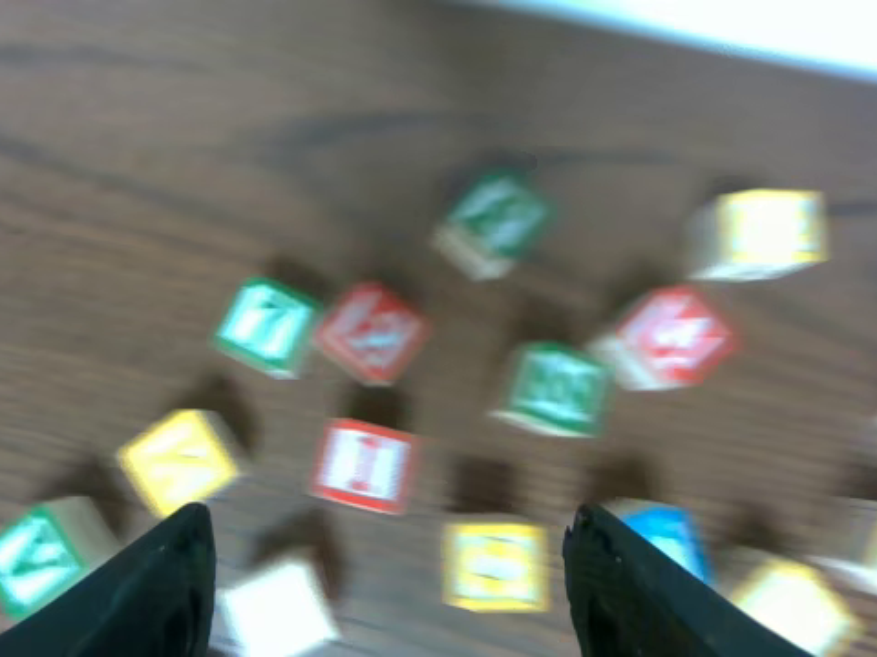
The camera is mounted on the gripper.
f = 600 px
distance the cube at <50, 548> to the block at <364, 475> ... 115 millimeters.
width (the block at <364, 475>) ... 30 millimeters.
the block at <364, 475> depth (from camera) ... 218 millimeters.
